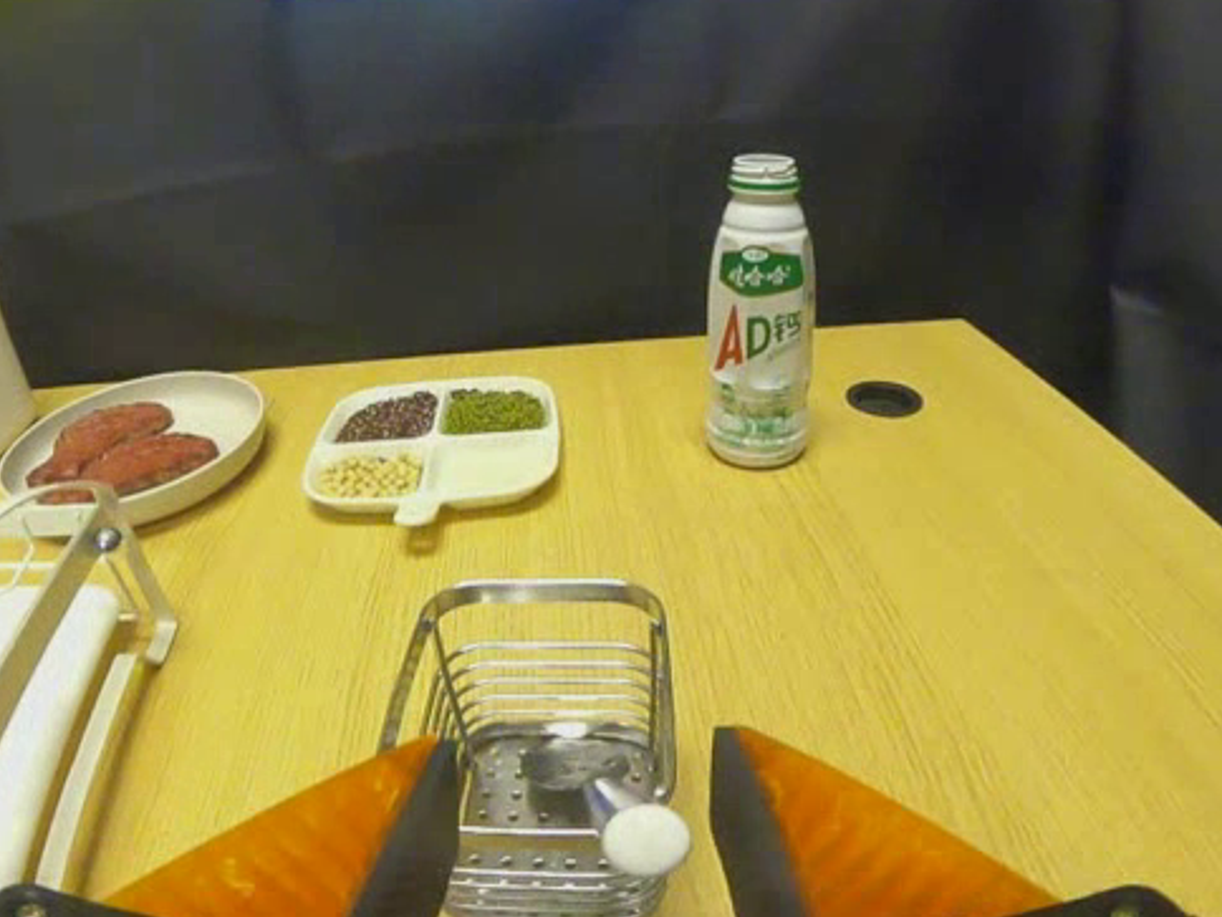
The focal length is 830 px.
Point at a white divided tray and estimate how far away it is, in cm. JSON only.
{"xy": [438, 445], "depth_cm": 51.7}
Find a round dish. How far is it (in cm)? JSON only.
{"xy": [137, 445], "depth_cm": 51.4}
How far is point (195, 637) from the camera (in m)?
0.37
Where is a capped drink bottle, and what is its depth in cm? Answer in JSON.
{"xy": [761, 309], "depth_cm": 44.9}
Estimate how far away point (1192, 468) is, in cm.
69.0
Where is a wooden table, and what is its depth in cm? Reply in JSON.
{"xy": [1107, 668], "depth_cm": 29.9}
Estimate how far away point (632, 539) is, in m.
0.44
